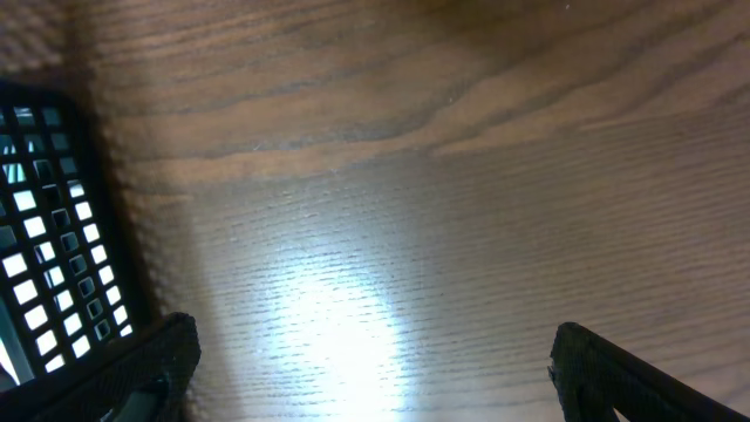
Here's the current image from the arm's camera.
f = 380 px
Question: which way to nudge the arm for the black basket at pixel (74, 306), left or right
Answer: Left

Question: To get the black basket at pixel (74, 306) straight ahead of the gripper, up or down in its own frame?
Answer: Down

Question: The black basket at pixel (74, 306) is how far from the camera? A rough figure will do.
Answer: 18 centimeters

